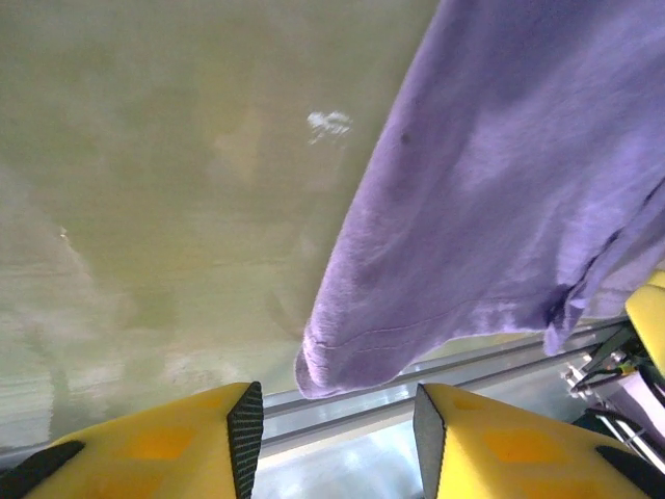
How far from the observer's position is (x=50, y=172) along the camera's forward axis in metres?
0.061

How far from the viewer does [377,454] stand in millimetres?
277

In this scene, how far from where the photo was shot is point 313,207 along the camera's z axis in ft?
0.295

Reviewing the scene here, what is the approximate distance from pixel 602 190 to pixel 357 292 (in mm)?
93

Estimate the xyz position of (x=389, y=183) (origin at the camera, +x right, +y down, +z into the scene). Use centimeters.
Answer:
(1.3, -1.5, 9.1)

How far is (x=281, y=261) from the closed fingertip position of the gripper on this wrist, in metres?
0.030

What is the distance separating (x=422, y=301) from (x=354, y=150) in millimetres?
69

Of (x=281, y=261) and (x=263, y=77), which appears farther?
(x=281, y=261)

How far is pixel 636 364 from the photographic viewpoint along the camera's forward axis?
0.415 m

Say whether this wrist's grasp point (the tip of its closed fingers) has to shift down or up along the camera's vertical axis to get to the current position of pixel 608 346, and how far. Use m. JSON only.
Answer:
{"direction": "down", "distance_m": 0.057}

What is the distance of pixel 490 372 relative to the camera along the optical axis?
0.842ft

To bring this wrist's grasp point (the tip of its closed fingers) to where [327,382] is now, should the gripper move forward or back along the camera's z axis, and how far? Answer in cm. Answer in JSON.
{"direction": "forward", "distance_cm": 3.6}

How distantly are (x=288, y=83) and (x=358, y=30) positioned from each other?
0.014 m

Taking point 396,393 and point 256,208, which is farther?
point 396,393

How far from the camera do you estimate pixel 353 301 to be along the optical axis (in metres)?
0.115

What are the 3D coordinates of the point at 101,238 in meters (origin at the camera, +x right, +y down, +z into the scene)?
(-0.042, -0.002, 0.073)

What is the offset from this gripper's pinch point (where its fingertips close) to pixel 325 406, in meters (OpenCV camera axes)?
(-0.004, 0.039, 0.081)

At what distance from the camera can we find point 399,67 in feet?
0.244

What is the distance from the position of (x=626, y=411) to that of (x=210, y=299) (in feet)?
2.554

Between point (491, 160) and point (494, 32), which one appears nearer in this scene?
point (494, 32)

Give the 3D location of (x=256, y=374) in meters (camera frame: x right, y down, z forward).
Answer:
(-0.025, 0.040, 0.131)

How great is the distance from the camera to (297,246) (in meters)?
0.097

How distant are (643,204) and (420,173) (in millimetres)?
110

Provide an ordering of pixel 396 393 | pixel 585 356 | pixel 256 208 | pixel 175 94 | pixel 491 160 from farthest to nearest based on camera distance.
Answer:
1. pixel 585 356
2. pixel 396 393
3. pixel 491 160
4. pixel 256 208
5. pixel 175 94

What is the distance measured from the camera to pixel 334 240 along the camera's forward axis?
10.1 cm

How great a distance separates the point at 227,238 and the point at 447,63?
0.056 meters

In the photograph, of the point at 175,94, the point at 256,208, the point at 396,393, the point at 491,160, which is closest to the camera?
the point at 175,94
